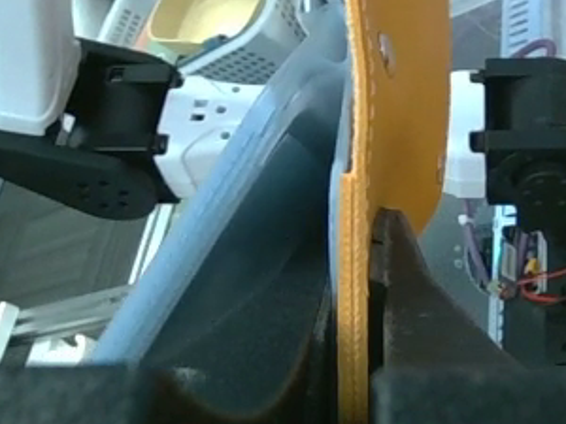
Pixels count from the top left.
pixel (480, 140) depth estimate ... 18 in
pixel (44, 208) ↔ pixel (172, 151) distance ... 112 in
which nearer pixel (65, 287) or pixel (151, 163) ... pixel (151, 163)
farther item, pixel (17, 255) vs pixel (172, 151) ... pixel (17, 255)
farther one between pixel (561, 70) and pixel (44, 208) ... pixel (44, 208)
